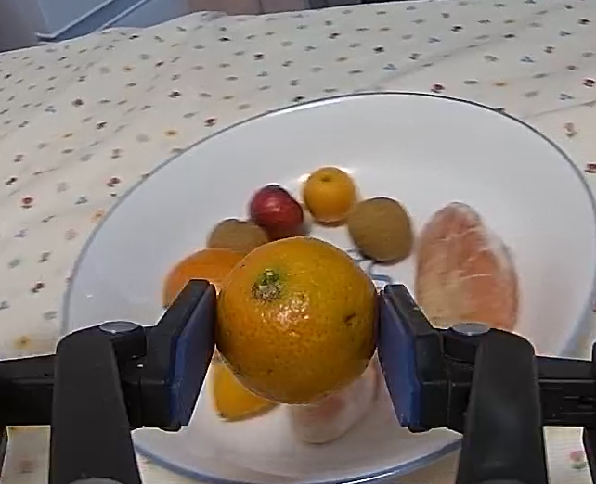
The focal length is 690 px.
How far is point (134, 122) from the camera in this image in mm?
432

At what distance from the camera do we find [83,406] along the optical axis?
0.255ft

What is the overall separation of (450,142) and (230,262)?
115 millimetres

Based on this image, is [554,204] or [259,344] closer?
[259,344]

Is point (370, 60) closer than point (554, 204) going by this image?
No

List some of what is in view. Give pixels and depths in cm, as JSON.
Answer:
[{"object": "orange", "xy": [297, 318], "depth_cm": 13.1}]

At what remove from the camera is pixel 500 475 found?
0.07m

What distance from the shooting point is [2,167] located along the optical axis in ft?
1.44

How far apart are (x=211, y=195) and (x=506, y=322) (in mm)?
153

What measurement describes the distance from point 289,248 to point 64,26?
1.08m

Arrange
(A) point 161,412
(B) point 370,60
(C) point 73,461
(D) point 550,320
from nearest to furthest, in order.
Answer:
1. (C) point 73,461
2. (A) point 161,412
3. (D) point 550,320
4. (B) point 370,60

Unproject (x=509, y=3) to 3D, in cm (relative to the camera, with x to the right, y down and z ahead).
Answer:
(15.0, -16.5, 45.2)

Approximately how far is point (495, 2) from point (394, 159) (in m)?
0.22

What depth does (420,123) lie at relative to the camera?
1.022 ft

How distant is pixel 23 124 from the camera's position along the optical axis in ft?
1.51

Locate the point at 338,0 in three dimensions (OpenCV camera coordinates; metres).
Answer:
(0.100, -0.592, 1.630)

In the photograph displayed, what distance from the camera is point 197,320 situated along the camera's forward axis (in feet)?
0.42

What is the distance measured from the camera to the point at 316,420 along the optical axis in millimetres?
226
